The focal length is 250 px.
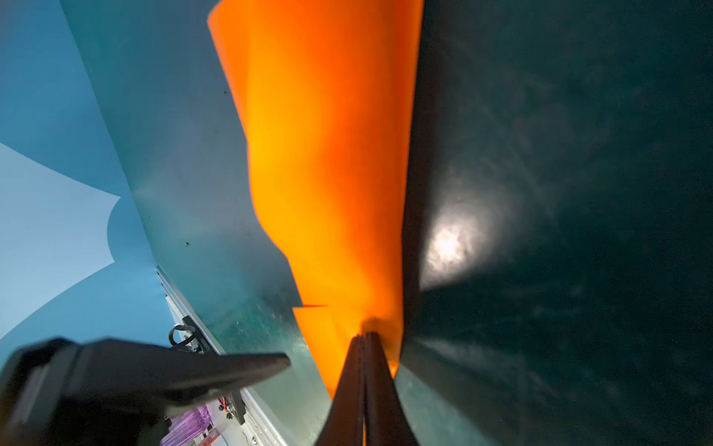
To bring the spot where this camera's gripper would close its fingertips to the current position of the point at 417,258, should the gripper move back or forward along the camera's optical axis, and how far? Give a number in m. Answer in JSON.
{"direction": "back", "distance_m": 0.019}

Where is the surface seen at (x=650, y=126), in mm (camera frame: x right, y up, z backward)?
(46, 12, -39)

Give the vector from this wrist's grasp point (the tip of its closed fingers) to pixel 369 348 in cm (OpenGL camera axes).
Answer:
(0.5, 0.7, 1.2)

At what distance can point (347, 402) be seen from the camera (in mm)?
64

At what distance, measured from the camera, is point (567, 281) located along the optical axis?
0.052 m

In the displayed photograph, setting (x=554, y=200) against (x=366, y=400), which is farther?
(x=366, y=400)

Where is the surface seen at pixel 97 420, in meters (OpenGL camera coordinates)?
(-0.113, -0.086, -0.108)

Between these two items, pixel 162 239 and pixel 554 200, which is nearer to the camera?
pixel 554 200

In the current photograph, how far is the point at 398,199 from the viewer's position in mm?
71

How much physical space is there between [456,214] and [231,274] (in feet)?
0.632

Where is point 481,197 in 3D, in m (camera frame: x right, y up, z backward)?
(0.029, 0.002, -0.058)

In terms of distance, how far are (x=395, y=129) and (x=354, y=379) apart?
0.215 feet

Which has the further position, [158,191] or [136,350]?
[158,191]

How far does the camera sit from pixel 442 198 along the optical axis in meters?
0.065

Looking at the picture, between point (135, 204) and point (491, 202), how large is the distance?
651 millimetres

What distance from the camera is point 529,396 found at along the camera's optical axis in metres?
0.064

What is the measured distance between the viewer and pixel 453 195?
0.205ft

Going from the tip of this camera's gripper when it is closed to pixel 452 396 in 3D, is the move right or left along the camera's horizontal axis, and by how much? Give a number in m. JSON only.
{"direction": "right", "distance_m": 0.032}

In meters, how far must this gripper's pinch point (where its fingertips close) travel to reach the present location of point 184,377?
0.083

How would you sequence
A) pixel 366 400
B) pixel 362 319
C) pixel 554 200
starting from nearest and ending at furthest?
pixel 554 200
pixel 366 400
pixel 362 319

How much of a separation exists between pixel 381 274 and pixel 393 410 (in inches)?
1.28

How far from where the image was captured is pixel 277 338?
17.5 cm

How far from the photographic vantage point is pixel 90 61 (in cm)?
36.7

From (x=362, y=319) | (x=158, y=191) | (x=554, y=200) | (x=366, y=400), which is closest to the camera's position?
(x=554, y=200)

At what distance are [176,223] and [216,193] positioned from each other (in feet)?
0.542

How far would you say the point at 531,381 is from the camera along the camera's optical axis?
63 mm

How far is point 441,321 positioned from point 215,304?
0.901ft
